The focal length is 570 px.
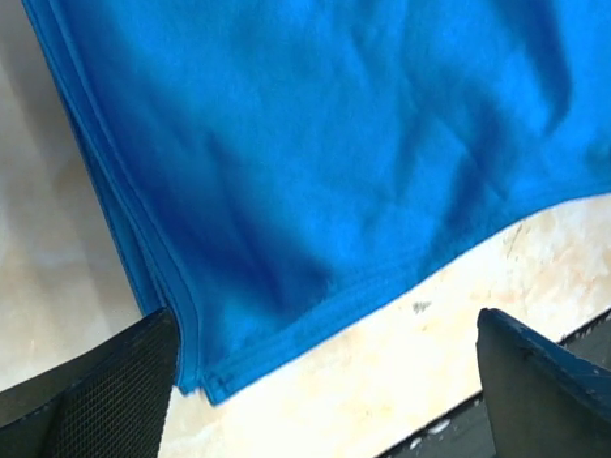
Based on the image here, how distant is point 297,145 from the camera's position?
19.3 centimetres

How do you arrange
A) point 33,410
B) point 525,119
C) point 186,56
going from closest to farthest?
point 33,410 → point 186,56 → point 525,119

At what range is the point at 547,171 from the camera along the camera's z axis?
10.52 inches

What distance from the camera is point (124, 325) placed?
17.8cm

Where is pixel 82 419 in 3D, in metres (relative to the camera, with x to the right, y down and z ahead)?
(-0.036, 0.031, 0.092)

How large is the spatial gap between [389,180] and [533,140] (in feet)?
0.264

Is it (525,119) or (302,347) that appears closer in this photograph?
(302,347)

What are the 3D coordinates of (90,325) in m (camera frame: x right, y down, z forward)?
(-0.065, 0.029, 0.172)

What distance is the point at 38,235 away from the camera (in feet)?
0.509

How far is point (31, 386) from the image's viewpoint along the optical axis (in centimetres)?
9.5

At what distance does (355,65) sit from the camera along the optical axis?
7.68 inches

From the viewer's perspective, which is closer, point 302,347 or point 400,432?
point 302,347

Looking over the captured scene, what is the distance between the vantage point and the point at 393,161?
218 millimetres

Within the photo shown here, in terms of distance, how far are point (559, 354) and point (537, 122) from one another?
0.170 metres

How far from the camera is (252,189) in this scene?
0.617ft

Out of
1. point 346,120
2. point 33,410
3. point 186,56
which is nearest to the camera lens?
point 33,410

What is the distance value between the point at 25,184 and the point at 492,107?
0.177 metres

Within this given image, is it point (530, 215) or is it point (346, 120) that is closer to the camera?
point (346, 120)

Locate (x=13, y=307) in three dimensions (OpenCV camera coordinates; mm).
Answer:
(-81, 22, 158)

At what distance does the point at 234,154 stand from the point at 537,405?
0.115m

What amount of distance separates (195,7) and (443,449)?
10.31 inches

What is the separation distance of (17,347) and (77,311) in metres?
0.019

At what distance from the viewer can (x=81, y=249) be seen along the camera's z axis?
16.3cm
